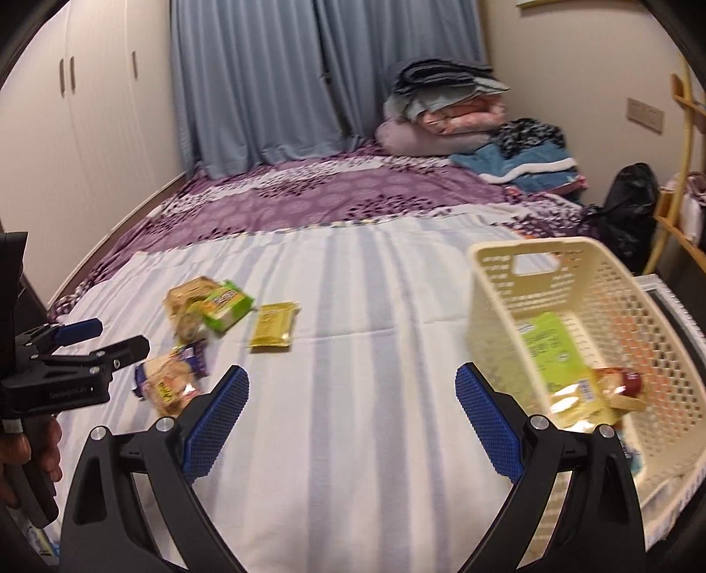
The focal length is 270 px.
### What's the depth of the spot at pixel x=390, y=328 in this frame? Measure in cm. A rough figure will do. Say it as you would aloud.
thirty-one centimetres

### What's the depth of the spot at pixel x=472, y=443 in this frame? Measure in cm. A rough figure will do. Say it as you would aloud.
nineteen centimetres

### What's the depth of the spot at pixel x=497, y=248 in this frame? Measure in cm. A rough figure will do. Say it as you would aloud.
twenty-three centimetres

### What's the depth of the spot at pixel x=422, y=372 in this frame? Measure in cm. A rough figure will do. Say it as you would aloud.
twenty-six centimetres

